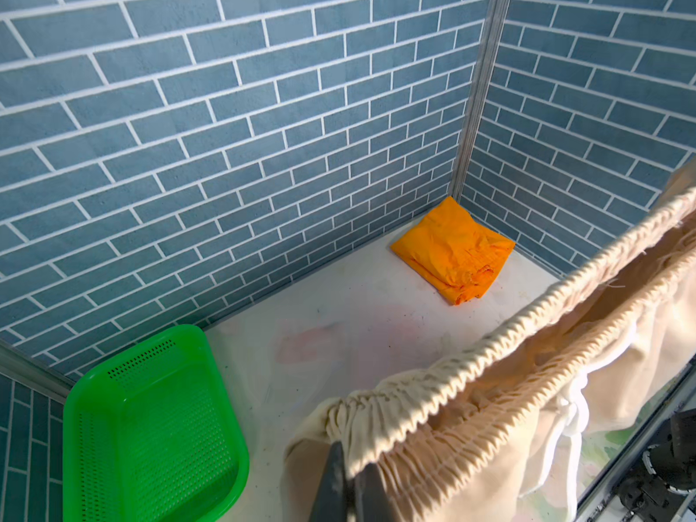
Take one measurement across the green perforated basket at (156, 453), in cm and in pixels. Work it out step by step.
Actual size ≈ 32.1 cm
Opposite edges: (64, 423), (237, 423)
Apparent size = 237 - 64 = 173 px
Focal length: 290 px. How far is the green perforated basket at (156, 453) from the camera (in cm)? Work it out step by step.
Distance = focal length * actual size / apparent size = 290 * 32.1 / 173 = 53.8 cm
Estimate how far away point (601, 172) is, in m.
0.682
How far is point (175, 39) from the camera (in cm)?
42.5
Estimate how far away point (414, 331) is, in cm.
71.9
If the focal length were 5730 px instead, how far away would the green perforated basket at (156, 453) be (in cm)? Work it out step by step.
Distance = focal length * actual size / apparent size = 5730 * 32.1 / 173 = 1063.2 cm
